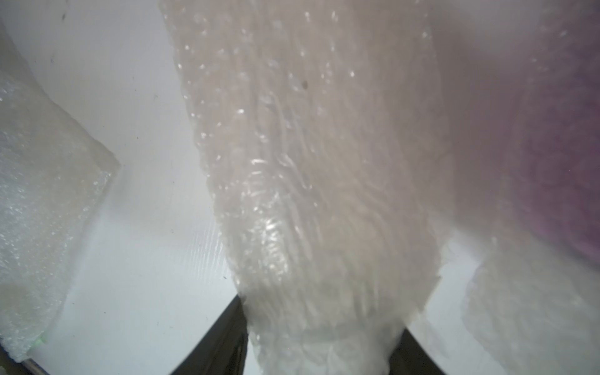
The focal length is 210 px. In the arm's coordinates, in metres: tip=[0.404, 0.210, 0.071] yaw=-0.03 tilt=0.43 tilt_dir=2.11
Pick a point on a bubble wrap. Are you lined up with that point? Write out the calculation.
Bubble wrap: at (57, 167)
Going straight down, the gripper lands at: (323, 249)
Error right in the image ≈ -0.274 m
Error up in the image ≈ 0.054 m
Image right, in the arm's axes = (cos(yaw), sin(yaw)) = (cos(-0.03), sin(-0.03)) = (1.000, -0.030)
Image up, in the arm's axes = (-sin(yaw), cos(yaw)) = (0.030, 1.000)
Move = error right * image right + error up * image up = -0.274 * (1.000, -0.030) + 0.054 * (0.030, 1.000) = (-0.272, 0.062) m
Goal = tip + move = (0.404, 0.210) + (-0.272, 0.062) = (0.132, 0.272) m
Length of the move = sqrt((-0.272)^2 + 0.062^2) = 0.279 m
Lined up (within 0.02 m)? 0.279 >= 0.02, so no
